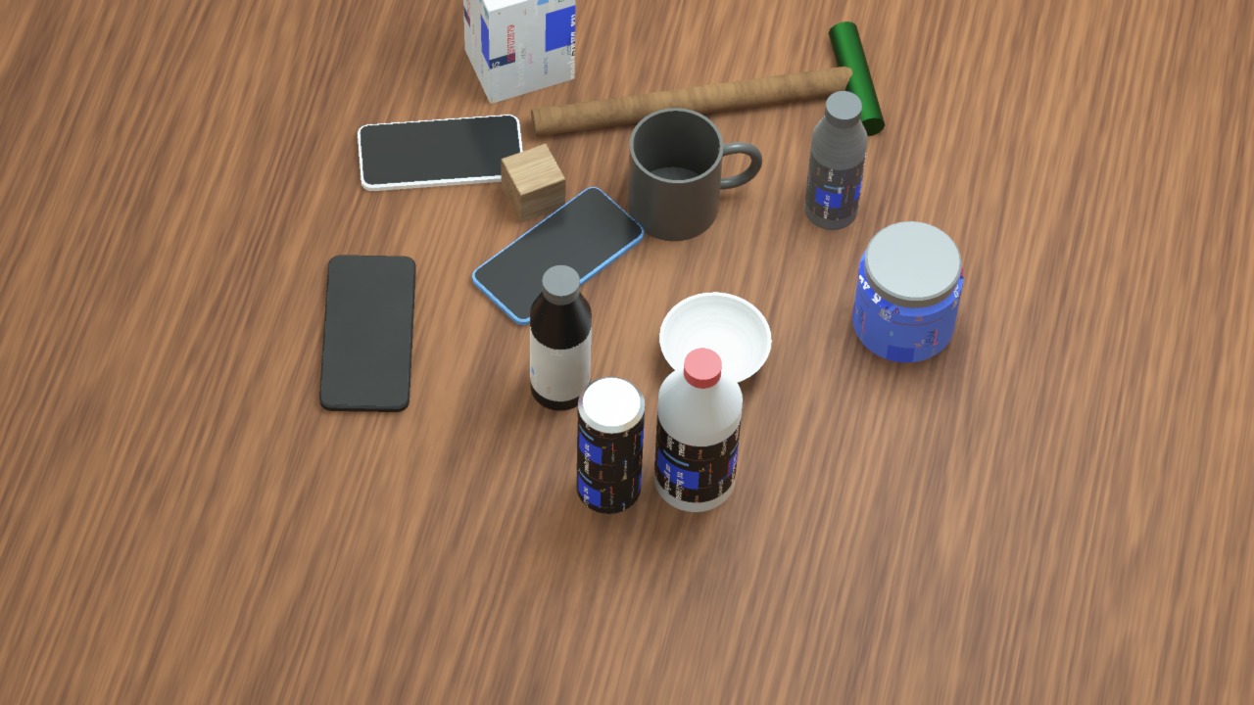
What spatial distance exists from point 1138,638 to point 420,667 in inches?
22.71

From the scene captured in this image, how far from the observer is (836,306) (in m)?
2.88

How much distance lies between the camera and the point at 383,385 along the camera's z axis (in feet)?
9.24

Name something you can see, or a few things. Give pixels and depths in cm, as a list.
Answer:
- phone [557,241]: 290.0 cm

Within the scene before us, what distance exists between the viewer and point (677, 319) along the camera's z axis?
2845 mm

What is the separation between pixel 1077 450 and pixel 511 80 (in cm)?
60.0

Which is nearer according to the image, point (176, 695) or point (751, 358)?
point (176, 695)

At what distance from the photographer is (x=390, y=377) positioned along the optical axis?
2.82 meters

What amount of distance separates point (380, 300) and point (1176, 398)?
67.7 cm

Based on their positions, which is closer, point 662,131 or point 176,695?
point 176,695

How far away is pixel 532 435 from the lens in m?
2.80

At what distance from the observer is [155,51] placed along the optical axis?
3015 mm

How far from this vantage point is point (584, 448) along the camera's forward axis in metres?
2.69

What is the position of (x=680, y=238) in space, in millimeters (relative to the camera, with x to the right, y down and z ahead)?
(46, -99, 2910)

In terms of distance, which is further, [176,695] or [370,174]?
[370,174]

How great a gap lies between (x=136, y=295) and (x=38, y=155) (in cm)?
17.6

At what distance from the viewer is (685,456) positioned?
269.5 centimetres

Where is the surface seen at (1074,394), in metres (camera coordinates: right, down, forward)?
(0.377, 0.035, 2.835)
